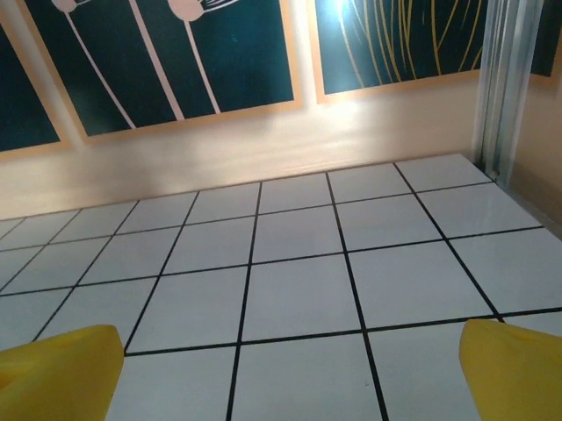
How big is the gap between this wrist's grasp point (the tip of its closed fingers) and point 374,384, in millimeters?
170

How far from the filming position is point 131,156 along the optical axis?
0.522 meters

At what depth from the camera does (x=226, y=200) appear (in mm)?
499

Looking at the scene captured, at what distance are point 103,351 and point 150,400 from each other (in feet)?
0.646

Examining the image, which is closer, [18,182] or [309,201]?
[309,201]

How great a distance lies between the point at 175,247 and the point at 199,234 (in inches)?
1.33

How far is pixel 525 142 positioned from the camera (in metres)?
0.445

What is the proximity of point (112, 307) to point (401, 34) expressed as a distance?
18.30 inches

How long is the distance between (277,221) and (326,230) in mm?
65

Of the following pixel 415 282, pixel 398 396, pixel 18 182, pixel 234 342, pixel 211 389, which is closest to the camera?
pixel 398 396

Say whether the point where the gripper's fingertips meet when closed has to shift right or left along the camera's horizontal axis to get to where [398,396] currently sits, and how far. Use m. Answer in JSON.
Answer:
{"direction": "right", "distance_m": 0.073}

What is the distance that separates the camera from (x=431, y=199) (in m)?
0.411

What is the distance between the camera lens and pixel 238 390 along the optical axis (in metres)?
0.243

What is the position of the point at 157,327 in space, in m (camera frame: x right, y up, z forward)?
(-0.110, -0.101, 0.309)

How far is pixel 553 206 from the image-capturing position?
1.286 feet

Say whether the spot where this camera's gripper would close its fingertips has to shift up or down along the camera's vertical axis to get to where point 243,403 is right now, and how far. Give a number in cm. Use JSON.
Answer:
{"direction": "down", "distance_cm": 9.5}

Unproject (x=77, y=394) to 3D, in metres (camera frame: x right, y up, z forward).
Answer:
(-0.045, -0.040, 0.076)

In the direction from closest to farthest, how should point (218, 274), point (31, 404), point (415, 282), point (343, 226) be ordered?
point (31, 404)
point (415, 282)
point (218, 274)
point (343, 226)

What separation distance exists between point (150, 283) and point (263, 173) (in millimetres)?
244

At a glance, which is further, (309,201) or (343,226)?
(309,201)

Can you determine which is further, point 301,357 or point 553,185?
point 553,185

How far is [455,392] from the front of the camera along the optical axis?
0.217m

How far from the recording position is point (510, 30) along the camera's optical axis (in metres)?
0.415

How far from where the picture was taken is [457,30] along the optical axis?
435 mm

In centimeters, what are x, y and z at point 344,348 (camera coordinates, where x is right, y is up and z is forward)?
(4.8, -10.0, 25.8)

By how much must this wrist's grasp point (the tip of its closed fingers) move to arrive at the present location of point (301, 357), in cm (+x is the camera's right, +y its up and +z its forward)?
(1.4, -7.3, 16.5)

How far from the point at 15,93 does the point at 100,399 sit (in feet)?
1.820
